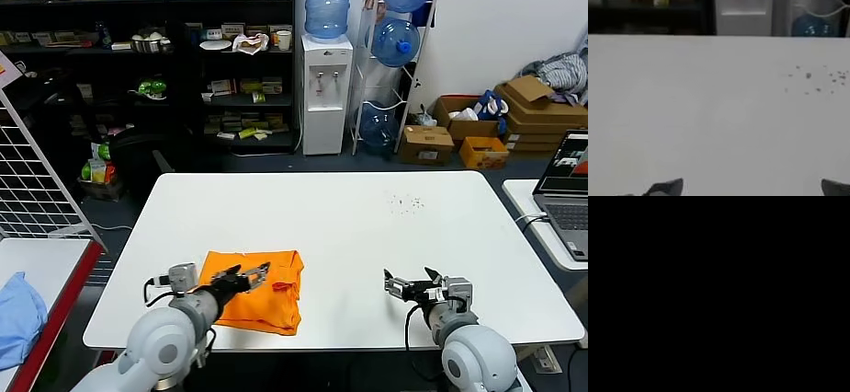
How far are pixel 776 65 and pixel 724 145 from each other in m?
0.214

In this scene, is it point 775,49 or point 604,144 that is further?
point 775,49

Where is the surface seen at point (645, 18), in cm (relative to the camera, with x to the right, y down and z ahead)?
(-46.8, -51.1, 206.1)

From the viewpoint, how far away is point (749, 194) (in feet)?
1.043

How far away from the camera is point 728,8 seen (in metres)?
1.658

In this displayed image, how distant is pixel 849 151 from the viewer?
14.10 inches

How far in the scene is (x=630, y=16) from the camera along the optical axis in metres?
2.055

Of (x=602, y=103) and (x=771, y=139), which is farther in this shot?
(x=602, y=103)

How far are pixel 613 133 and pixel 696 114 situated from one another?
0.109 meters

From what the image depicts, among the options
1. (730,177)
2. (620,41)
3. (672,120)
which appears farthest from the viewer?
(620,41)

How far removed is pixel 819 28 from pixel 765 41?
1252 millimetres

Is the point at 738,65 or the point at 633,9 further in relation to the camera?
the point at 633,9

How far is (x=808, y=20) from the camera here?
1.761 meters

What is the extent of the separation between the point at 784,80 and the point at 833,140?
0.479ft

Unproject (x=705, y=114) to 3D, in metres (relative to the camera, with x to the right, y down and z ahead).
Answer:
(-0.017, 0.023, 0.430)

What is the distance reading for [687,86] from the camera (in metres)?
0.489

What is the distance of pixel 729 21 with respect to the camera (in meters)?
1.685

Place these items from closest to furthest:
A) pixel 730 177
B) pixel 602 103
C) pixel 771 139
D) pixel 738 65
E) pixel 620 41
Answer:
1. pixel 730 177
2. pixel 771 139
3. pixel 602 103
4. pixel 738 65
5. pixel 620 41

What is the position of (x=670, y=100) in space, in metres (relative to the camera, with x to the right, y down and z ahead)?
(-0.070, 0.004, 0.462)

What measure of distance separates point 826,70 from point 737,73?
0.150 meters

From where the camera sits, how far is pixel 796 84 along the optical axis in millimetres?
483

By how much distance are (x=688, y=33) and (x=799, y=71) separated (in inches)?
64.42

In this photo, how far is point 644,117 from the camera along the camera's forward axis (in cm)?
43.0
